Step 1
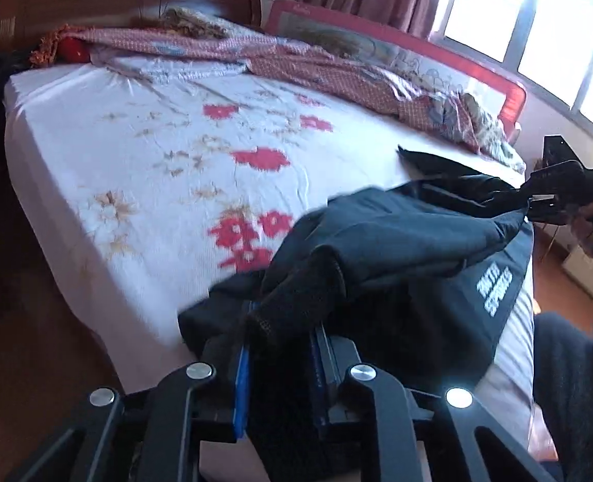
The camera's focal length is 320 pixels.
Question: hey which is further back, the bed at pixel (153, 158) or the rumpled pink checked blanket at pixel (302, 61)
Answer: rumpled pink checked blanket

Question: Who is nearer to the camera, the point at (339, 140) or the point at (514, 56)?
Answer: point at (339, 140)

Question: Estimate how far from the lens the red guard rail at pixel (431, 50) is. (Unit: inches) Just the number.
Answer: 54.7

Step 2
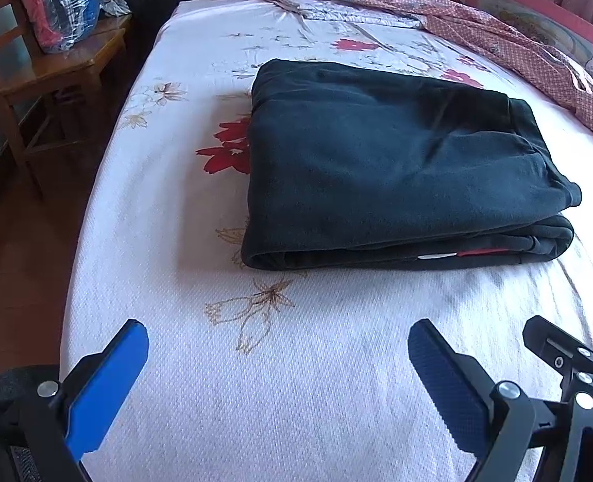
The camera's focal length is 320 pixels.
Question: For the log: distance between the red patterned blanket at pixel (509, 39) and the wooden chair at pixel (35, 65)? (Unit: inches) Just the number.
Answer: 58.8

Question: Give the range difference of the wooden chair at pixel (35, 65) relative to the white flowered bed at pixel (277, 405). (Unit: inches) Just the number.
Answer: 18.0

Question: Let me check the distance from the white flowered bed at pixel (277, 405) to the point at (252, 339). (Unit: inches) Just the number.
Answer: 1.5

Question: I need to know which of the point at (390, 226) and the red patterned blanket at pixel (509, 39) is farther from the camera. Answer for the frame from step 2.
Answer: red patterned blanket at pixel (509, 39)

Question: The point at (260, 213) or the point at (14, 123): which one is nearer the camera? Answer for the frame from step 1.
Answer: point at (260, 213)

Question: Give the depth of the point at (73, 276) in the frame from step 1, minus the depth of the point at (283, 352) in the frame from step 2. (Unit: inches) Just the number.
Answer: 4.8

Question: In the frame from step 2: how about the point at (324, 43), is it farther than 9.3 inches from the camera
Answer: yep

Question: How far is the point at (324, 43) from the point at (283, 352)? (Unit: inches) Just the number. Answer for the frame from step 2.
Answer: 23.1

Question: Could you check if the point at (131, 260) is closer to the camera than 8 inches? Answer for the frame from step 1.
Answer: nope

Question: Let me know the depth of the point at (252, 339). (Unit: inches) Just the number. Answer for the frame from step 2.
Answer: 6.3

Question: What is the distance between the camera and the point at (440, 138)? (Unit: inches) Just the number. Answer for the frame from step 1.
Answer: 40.1

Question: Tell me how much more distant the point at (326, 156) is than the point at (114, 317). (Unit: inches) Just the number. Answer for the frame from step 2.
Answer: 1.5

